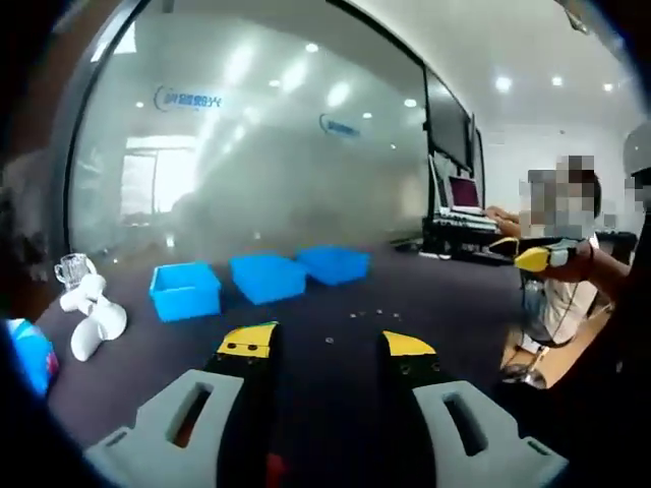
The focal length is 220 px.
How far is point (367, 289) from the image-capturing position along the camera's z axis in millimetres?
431

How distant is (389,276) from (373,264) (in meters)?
0.110

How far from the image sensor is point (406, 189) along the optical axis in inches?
49.02

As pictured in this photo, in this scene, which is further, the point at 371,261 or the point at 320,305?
the point at 371,261

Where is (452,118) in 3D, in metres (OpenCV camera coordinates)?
(0.590, -0.575, 0.831)

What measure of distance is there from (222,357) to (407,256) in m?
0.719

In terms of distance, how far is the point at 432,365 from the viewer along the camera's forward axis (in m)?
0.067

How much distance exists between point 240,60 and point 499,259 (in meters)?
1.126

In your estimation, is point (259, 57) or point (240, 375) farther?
point (259, 57)

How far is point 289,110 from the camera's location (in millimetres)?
704

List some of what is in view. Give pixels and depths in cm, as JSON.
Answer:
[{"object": "dark table", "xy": [337, 295], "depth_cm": 40.4}]

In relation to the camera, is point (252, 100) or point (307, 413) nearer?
point (307, 413)

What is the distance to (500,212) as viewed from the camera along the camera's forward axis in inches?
38.88

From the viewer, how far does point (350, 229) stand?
974 mm

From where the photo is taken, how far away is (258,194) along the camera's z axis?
0.685 metres

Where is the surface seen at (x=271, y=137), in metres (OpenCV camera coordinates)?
(-0.214, -0.341, 0.680)

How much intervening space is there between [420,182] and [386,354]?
1.449 metres

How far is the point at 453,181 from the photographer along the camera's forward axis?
129.5 centimetres
